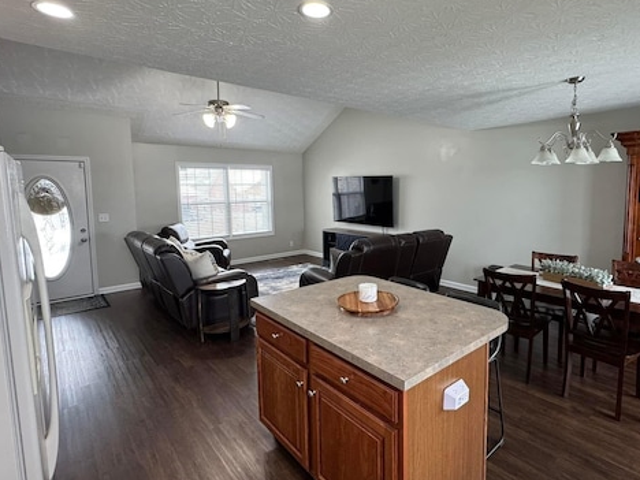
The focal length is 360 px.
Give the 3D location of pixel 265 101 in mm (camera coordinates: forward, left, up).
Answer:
(6237, 885, 2402)

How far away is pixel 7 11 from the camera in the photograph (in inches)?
74.4

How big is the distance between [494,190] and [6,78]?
249 inches

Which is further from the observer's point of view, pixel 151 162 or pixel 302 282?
pixel 151 162

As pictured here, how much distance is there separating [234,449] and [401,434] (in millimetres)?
1445

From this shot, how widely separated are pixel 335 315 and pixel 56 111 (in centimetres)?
551

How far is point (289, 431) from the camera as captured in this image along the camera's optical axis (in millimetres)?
2072

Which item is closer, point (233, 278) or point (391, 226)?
point (233, 278)

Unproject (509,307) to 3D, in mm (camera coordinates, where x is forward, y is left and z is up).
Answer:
(3018, -1683, -585)

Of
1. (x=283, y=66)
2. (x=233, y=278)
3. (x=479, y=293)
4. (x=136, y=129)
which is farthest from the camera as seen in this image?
(x=136, y=129)

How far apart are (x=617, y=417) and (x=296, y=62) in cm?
329

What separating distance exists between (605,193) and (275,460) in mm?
4274

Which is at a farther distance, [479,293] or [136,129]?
[136,129]

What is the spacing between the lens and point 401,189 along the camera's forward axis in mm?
6203

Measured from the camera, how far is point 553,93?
2.94 m

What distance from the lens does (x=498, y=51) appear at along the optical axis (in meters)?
2.08

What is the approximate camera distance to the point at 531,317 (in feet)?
9.18

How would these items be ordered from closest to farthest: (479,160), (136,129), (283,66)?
(283,66) → (479,160) → (136,129)

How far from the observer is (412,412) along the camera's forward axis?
4.37 feet

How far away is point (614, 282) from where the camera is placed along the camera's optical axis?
125 inches

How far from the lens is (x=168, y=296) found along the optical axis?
173 inches

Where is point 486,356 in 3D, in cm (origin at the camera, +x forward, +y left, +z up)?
(162, -78, -54)

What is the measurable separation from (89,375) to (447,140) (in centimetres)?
514
